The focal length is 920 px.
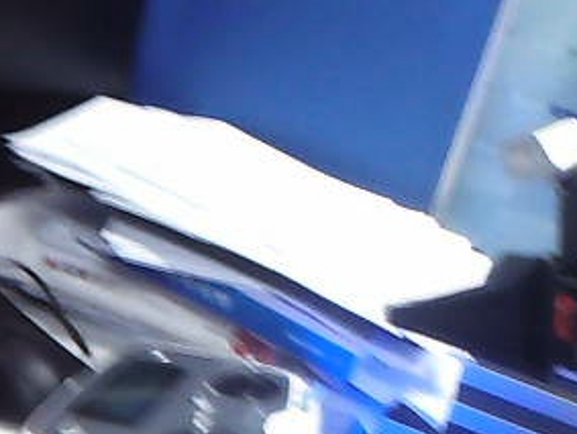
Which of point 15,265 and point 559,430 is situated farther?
point 559,430

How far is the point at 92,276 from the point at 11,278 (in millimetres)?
62

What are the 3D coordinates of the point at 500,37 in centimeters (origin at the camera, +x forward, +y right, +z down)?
(86.1, 20.1, -17.1)

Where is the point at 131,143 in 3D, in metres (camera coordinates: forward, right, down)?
(0.818, -0.134, -0.064)

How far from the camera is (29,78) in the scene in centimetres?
83.2

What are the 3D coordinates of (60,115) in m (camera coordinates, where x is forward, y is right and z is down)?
(0.882, -0.209, -0.094)

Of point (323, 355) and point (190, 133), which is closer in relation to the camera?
point (323, 355)

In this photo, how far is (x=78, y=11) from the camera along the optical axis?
0.846 m

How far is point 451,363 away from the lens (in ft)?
2.575

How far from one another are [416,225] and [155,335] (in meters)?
0.256

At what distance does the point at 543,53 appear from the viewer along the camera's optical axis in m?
0.919

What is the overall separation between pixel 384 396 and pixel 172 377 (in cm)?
17.9

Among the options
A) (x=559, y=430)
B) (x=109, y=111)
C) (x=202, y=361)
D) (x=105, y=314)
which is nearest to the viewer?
(x=202, y=361)

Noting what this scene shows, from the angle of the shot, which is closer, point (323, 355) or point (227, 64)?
point (323, 355)

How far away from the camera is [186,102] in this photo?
96.3 cm

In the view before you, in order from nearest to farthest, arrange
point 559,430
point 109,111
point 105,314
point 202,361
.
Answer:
point 202,361, point 105,314, point 109,111, point 559,430

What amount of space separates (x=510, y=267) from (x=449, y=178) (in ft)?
1.471

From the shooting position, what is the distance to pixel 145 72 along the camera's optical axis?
0.966m

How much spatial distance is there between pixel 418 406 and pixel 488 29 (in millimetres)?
364

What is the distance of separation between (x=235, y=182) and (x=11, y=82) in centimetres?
20.7

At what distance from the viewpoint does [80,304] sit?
775 mm

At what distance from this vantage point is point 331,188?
2.868ft

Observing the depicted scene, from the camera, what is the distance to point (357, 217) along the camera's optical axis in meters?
0.828
